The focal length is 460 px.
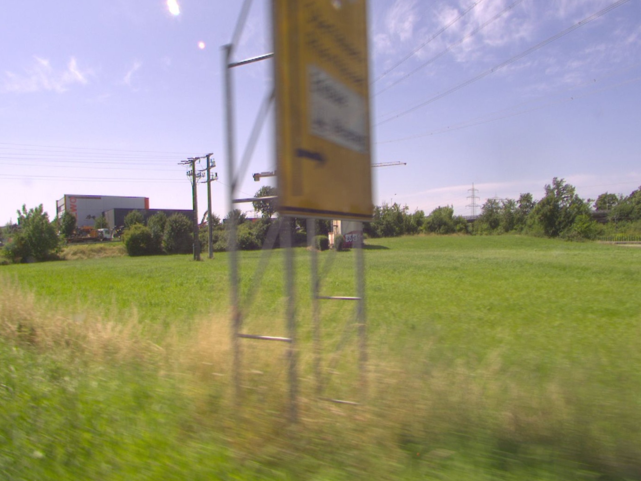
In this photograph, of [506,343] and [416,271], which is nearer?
[506,343]

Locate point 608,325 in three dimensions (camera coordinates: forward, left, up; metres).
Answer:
(13.52, -8.41, -2.39)

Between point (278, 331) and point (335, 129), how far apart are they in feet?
31.4

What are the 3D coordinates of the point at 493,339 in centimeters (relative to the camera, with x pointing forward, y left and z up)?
(1167, -438, -242)

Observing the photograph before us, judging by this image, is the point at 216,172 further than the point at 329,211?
Yes

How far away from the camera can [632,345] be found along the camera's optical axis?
36.0ft

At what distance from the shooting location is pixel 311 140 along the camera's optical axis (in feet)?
11.4

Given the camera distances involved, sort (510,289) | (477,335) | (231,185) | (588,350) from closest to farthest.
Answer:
(231,185) → (588,350) → (477,335) → (510,289)

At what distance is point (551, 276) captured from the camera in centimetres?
2718

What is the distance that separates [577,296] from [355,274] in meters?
16.4

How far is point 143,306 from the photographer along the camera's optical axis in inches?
765

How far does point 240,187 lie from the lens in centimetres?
343

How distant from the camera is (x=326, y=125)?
3.77m

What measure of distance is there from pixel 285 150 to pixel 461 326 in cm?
1147

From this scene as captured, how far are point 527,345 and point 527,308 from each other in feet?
20.5

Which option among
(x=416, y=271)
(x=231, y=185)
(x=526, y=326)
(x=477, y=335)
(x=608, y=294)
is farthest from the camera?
(x=416, y=271)

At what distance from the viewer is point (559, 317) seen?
1497 cm

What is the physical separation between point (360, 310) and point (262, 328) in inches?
182

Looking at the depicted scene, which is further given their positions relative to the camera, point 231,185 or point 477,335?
point 477,335

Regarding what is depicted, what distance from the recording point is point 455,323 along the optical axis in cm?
1452

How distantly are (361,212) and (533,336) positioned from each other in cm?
979

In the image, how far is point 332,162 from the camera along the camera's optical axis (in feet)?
12.5

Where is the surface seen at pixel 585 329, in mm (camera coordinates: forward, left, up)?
(12861, -7357, -2396)
